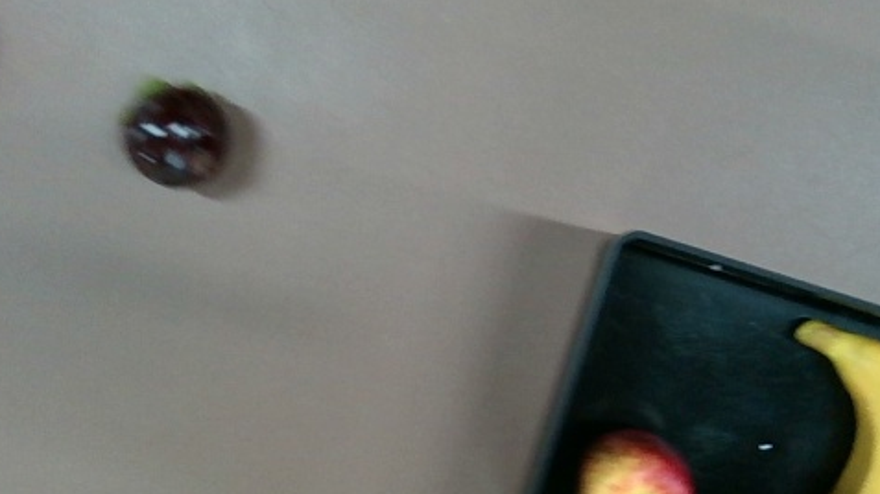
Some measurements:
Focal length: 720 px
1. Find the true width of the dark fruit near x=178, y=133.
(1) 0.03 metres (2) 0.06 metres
2
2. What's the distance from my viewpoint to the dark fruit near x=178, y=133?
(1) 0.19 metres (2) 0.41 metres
2
